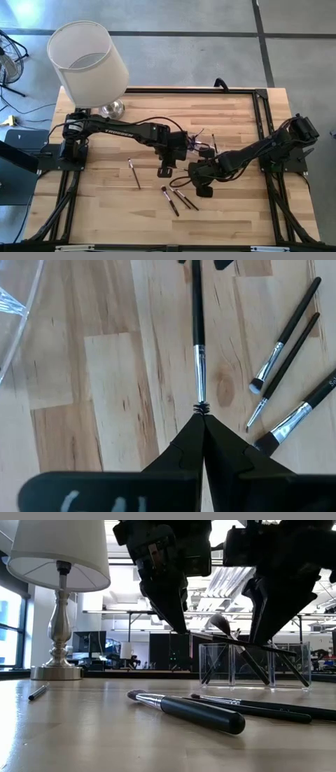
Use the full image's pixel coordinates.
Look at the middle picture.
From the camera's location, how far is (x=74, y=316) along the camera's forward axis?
17.9 centimetres

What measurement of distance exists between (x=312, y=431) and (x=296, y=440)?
0.020 meters

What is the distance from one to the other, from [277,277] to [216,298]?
0.068 m

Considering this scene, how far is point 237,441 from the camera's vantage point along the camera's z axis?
0.076 metres

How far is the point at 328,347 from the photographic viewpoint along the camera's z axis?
0.217m

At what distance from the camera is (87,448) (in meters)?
0.177

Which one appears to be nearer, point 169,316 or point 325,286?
point 169,316

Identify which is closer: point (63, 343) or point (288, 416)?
point (63, 343)

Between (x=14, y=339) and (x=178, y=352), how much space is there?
0.121 metres

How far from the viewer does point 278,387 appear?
0.205 meters

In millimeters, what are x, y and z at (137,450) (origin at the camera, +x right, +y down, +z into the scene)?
(-24, 52, 182)

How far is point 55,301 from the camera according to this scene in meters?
0.177

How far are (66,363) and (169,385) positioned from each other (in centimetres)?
8.0

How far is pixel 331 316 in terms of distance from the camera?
219 mm

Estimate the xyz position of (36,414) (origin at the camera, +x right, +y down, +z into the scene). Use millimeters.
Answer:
(-95, 21, 172)

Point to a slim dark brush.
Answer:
[197,323]

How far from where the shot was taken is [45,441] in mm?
172
